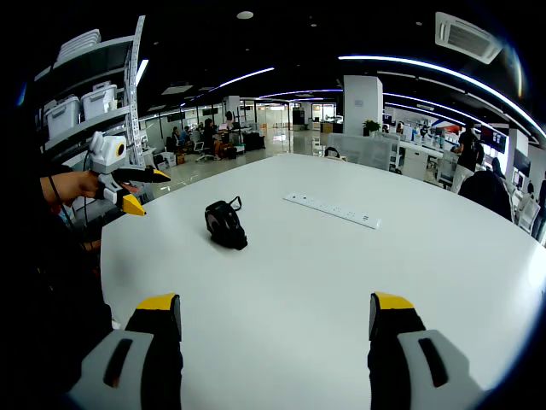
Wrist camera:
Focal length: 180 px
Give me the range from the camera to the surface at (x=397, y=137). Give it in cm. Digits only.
208.0
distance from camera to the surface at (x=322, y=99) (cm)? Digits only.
488.9
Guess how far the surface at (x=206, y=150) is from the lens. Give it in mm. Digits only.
4489
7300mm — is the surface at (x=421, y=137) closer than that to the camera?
yes
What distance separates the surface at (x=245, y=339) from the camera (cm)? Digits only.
19.4
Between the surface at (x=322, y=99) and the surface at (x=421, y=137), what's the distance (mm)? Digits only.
3251
